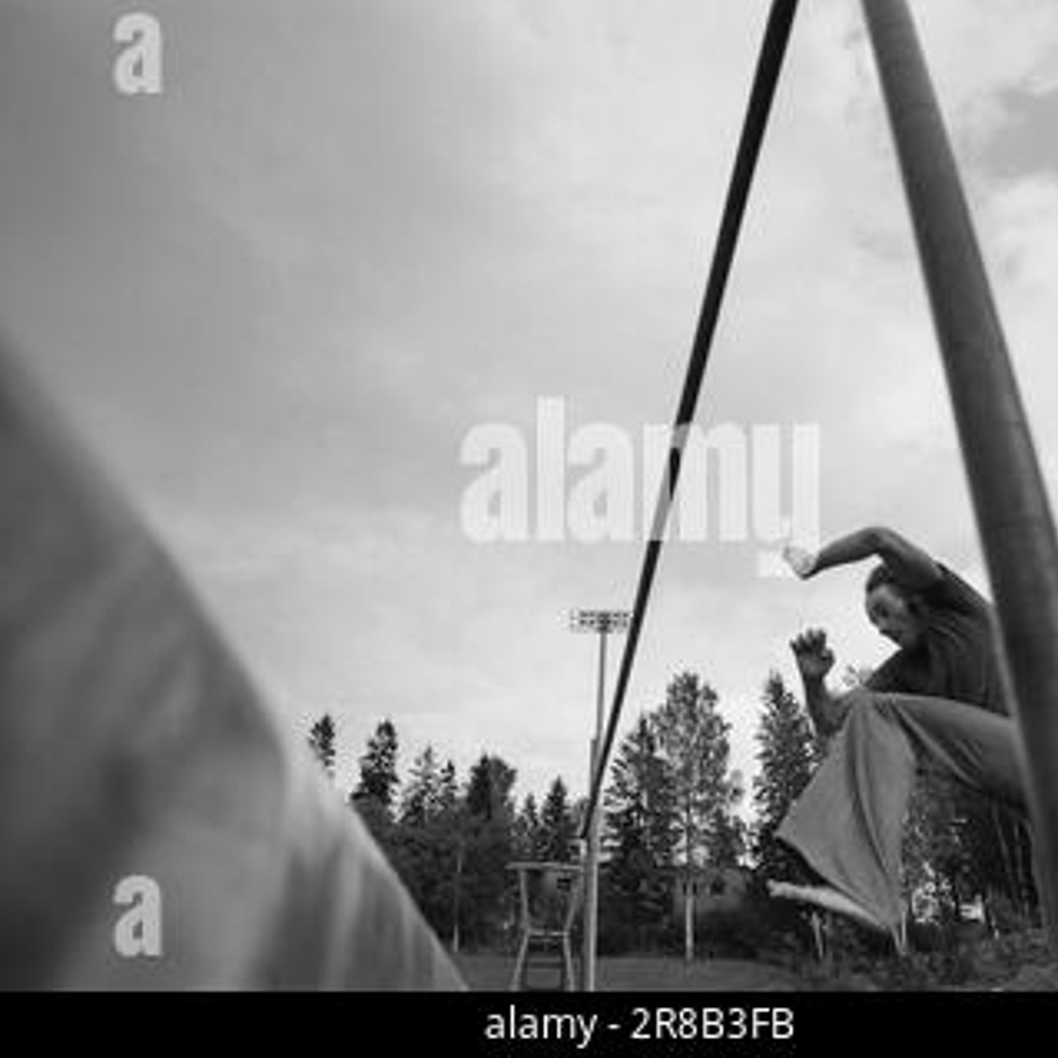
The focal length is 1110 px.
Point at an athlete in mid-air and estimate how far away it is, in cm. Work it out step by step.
Pixel: (893, 724)
Edges: (857, 920), (926, 555)
Span in pixels = sqrt((926 - 857)^2 + (920 - 555)^2) = 371 px
Real span: about 127.5 cm
Distance from the camera = focal length * real span / span in pixels = 1110 * 127.5 / 371 = 381.5 cm
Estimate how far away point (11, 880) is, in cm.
274.7
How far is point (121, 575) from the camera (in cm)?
278.9
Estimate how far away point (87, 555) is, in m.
2.777
